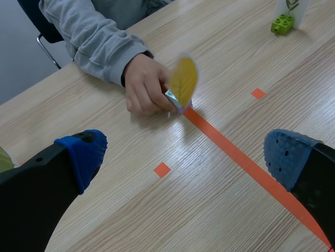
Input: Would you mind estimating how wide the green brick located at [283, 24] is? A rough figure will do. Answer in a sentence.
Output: A gripper closing on the green brick located at [283, 24] needs an opening of about 43 mm.
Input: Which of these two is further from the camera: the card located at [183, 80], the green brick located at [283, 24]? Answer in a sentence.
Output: Between the card located at [183, 80] and the green brick located at [283, 24], the more distant from the lens is the green brick.
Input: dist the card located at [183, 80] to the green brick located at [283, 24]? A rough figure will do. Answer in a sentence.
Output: The segment joining the card located at [183, 80] and the green brick located at [283, 24] has a length of 257 mm.
